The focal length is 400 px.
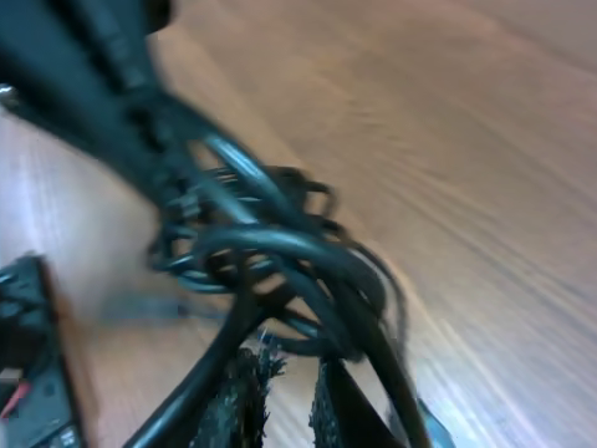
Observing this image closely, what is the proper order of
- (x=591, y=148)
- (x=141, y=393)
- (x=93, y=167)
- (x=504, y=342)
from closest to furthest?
(x=504, y=342), (x=141, y=393), (x=591, y=148), (x=93, y=167)

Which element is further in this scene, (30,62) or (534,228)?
(534,228)

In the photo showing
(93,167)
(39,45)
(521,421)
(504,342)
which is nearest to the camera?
(39,45)

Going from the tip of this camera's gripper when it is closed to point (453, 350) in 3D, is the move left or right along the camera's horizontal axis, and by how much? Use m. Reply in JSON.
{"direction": "right", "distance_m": 0.149}

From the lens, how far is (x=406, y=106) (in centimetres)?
55.5

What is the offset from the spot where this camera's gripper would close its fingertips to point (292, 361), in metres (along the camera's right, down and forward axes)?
(-0.004, 0.106, 0.316)

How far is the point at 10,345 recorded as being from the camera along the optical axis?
396mm

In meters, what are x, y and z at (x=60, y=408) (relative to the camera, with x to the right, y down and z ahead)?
(-0.249, 0.193, 0.416)

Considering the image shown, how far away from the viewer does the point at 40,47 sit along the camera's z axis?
0.086m

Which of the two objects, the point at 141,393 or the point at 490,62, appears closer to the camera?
the point at 141,393

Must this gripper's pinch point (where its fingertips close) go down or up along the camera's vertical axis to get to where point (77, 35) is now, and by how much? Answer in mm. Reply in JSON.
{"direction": "up", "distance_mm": 77}

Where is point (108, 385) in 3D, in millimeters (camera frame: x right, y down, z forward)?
(-208, 177, 438)

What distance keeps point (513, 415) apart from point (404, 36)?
538mm

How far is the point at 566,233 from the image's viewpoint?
0.421 meters

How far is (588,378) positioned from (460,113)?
1.095ft

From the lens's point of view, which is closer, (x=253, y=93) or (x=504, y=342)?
(x=504, y=342)

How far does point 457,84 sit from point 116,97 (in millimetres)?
559

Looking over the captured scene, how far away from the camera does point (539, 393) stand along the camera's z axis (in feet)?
1.161

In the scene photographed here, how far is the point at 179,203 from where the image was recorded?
101mm

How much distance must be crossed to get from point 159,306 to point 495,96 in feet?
1.655

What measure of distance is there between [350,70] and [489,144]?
0.240 meters

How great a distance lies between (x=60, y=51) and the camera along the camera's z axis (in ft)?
0.284

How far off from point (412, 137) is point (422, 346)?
26.8 centimetres

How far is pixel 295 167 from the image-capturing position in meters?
0.539

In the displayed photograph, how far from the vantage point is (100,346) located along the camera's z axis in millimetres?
464

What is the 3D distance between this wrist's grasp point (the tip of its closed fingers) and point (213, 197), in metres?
0.046

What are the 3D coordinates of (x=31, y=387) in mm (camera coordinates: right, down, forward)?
(-292, 179, 434)
